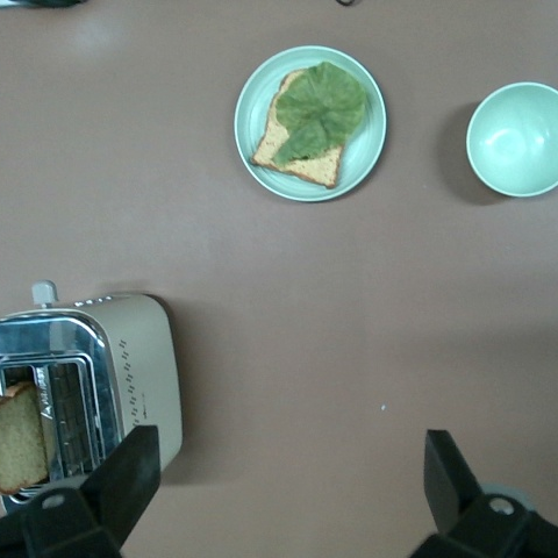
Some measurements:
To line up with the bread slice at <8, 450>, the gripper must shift left.
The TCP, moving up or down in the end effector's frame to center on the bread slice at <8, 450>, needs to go 137mm down.
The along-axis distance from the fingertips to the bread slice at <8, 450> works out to 288mm.
